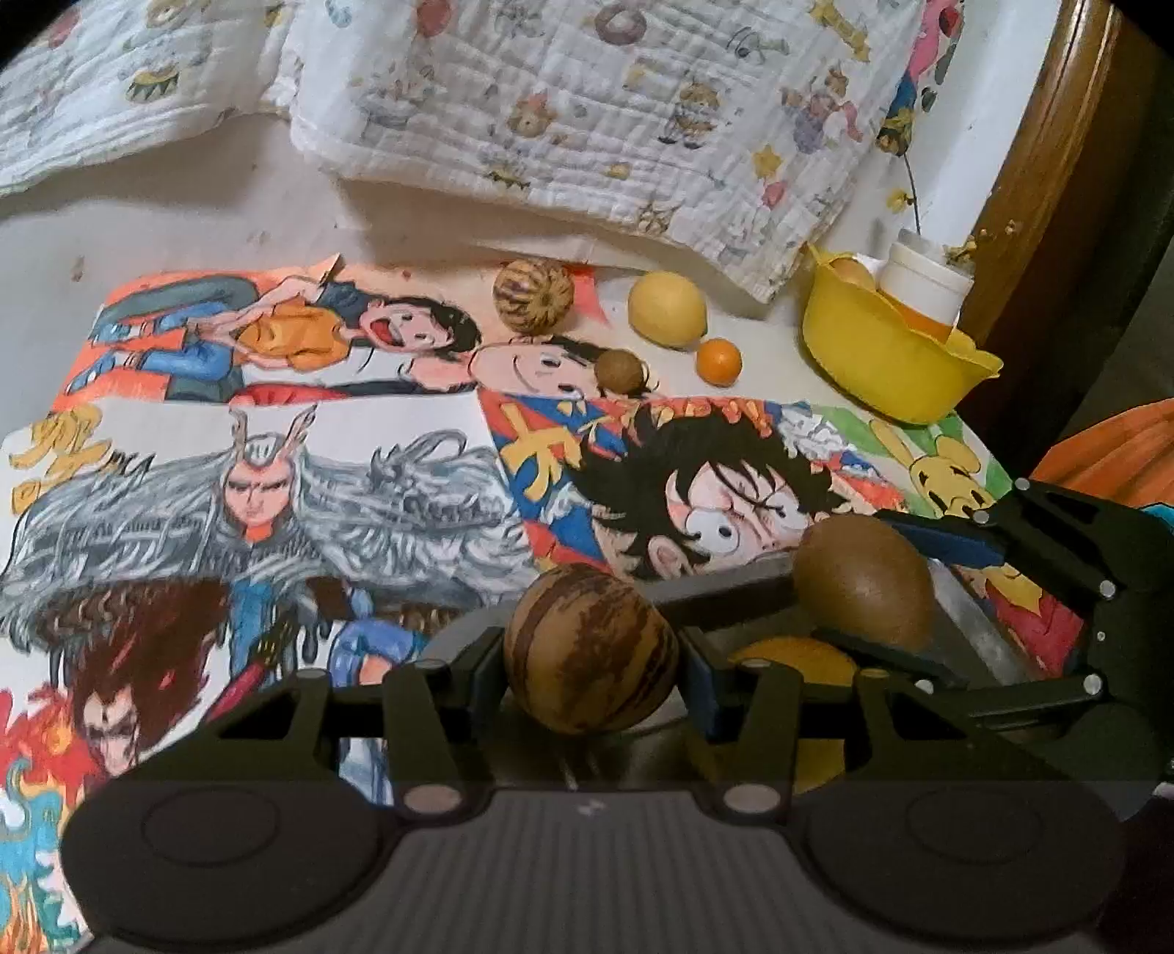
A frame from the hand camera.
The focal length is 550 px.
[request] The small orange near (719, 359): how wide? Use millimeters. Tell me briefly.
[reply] About 33mm, judging by the image.
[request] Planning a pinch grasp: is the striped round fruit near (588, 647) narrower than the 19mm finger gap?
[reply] No
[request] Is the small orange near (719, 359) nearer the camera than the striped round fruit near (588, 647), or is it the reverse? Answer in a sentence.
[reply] The striped round fruit is closer to the camera.
